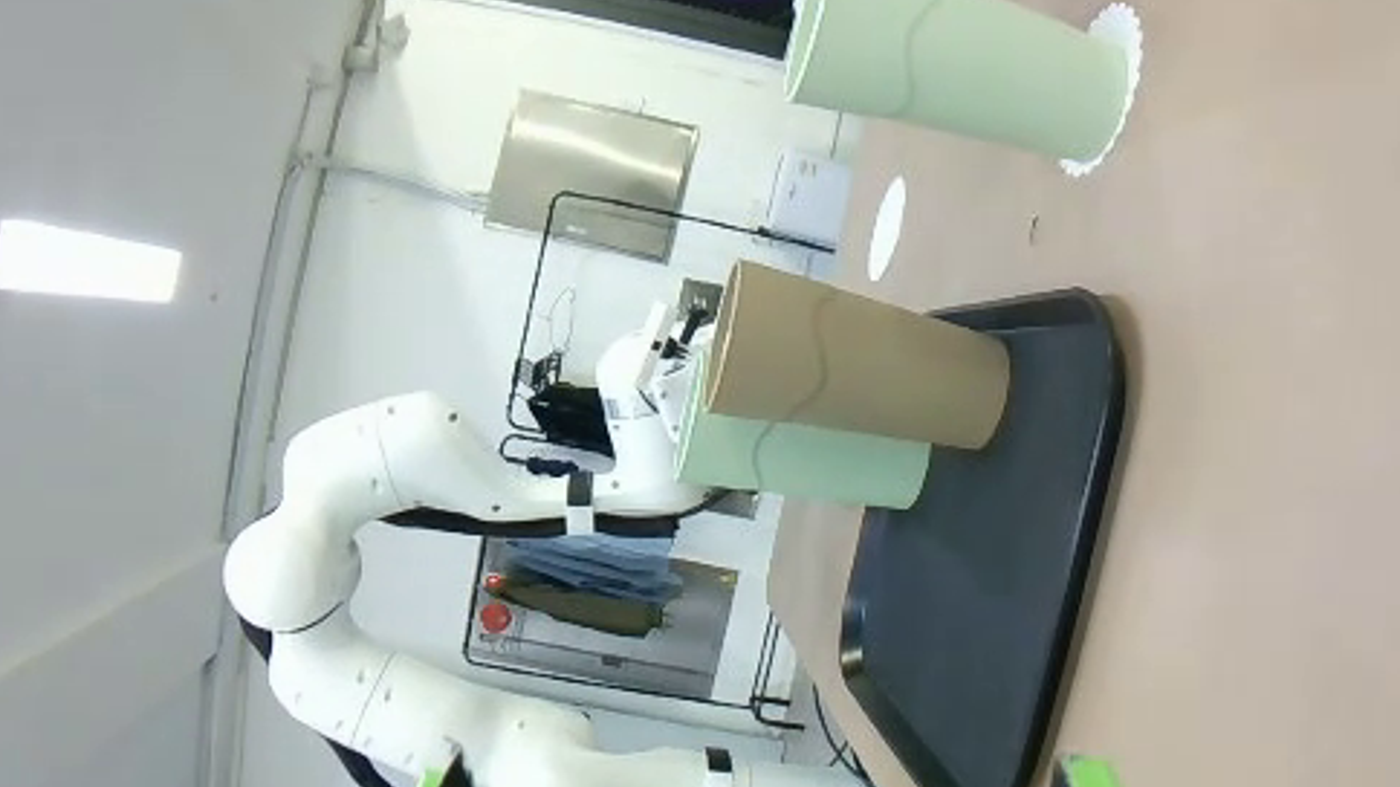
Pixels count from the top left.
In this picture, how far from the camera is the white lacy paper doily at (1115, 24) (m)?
It's about 0.48 m away.
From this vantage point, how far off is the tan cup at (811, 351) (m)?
The camera is 0.53 m from the tan cup at (811, 351).
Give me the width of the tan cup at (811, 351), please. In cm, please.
It measures about 7 cm.
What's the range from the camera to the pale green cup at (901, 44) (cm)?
45 cm.
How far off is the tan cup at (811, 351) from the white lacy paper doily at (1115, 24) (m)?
roughly 0.24 m
